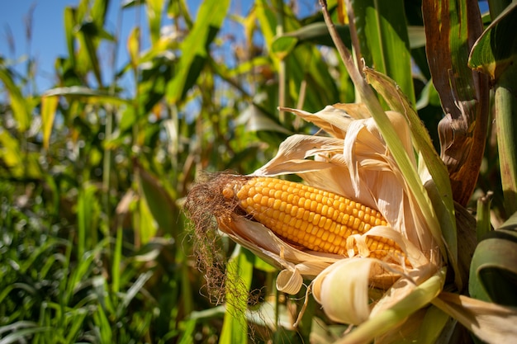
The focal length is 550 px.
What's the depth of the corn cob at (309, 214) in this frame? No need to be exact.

19 in.

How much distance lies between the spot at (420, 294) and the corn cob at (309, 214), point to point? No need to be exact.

5 in.

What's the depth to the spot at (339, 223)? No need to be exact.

19 in.

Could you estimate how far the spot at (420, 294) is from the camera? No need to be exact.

16 in.

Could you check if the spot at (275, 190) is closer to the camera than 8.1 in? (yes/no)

No.

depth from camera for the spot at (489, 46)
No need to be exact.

18 in.

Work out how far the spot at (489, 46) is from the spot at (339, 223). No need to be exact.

8 in.

